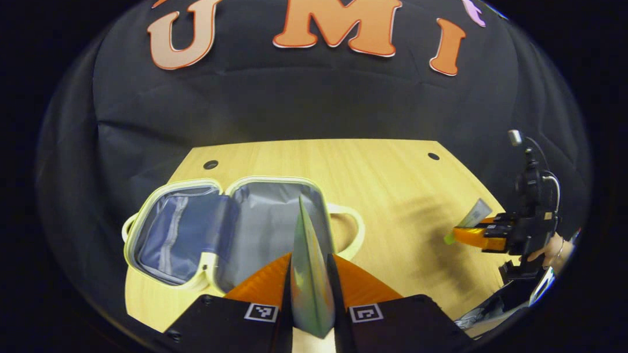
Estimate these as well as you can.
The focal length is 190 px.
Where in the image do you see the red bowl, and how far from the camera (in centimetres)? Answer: red bowl not visible
Locate the suitcase and estimate the distance from the camera (centimetres). Answer: 231,229, 33.7 centimetres
From the camera's point of view, is the surface at 374,261 more than 44 centimetres away? Reply YES or NO. Answer: NO
Find the wooden table. Give the pixel, then the depth in centimetres. Answer: 394,185, 51.0 centimetres
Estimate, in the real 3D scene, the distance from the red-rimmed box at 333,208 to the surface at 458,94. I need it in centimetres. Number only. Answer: not in this picture
Depth reading at the surface at 312,87 in centimetres? Number only. Answer: 53.4
